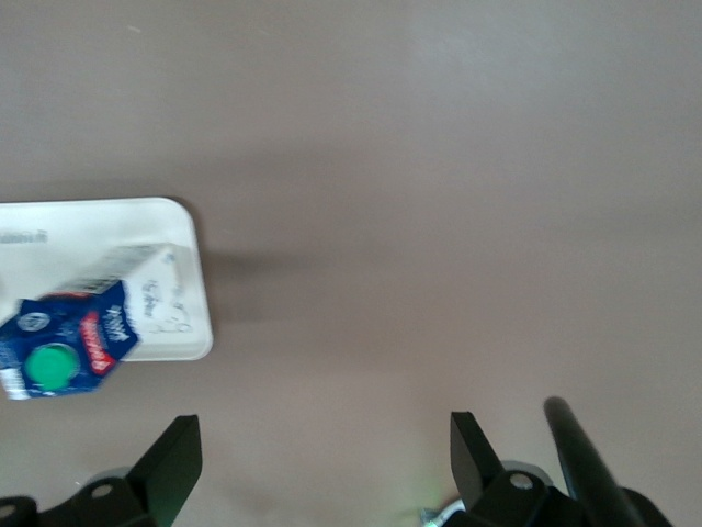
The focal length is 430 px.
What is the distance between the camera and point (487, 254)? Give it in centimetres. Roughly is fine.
~52 centimetres
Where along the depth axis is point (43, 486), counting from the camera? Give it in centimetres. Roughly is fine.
~68 centimetres
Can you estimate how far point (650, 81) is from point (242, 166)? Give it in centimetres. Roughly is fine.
~45 centimetres
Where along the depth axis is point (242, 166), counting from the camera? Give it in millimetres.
~488 millimetres
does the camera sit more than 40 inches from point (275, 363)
no
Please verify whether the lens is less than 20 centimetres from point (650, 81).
no
